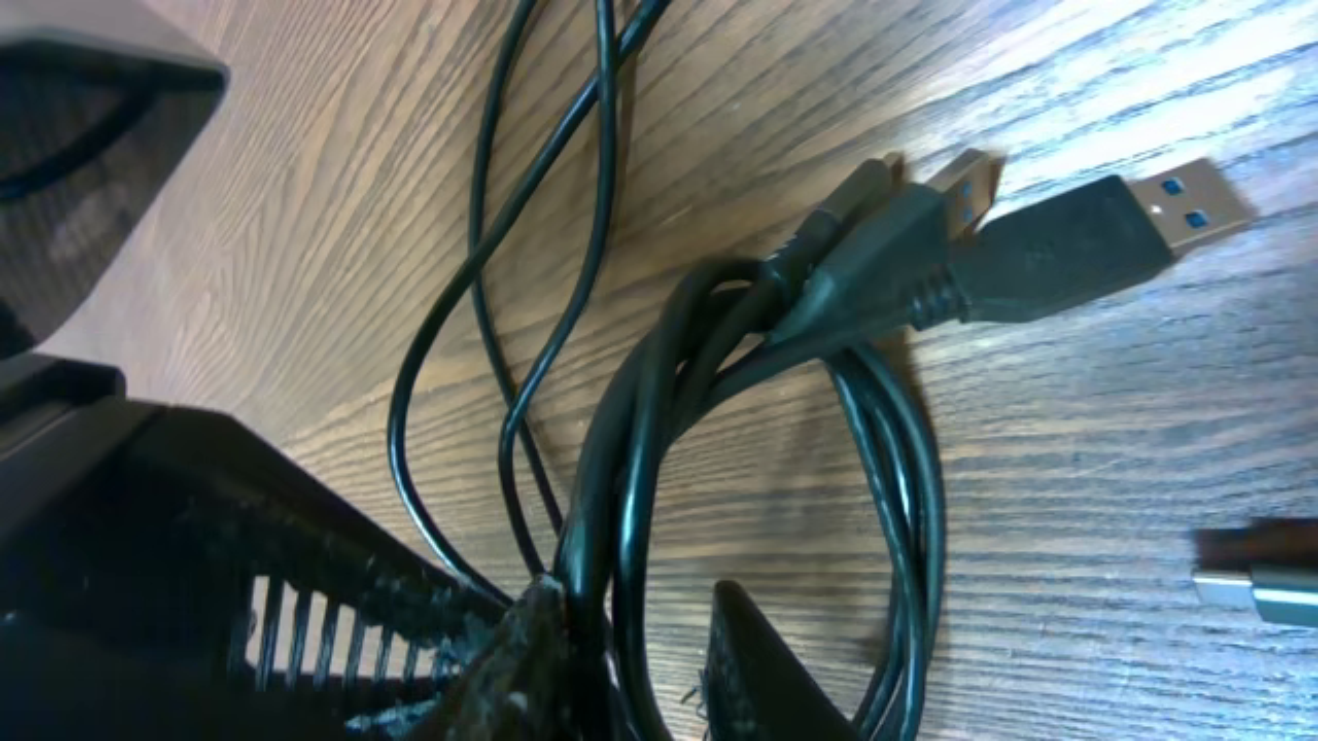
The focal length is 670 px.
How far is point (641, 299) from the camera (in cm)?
18.3
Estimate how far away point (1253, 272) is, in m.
0.099
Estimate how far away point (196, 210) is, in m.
0.438
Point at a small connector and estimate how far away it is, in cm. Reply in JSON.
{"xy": [1197, 213], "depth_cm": 10.1}
